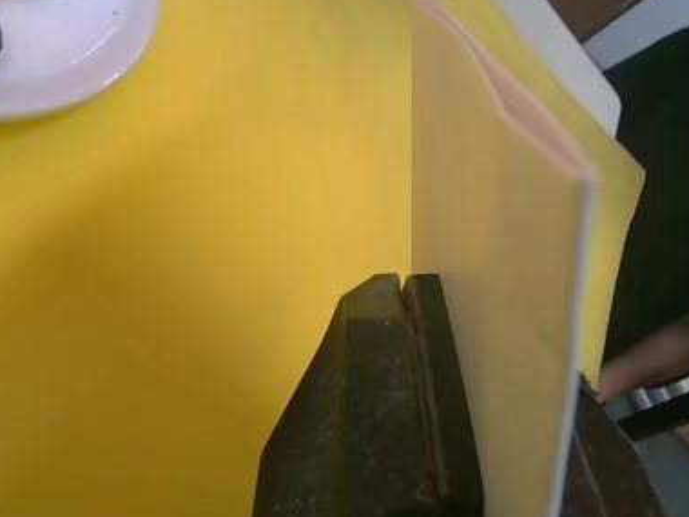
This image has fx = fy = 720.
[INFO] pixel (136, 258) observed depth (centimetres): 12.9
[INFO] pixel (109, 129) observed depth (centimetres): 13.9
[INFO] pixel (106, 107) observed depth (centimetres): 14.0
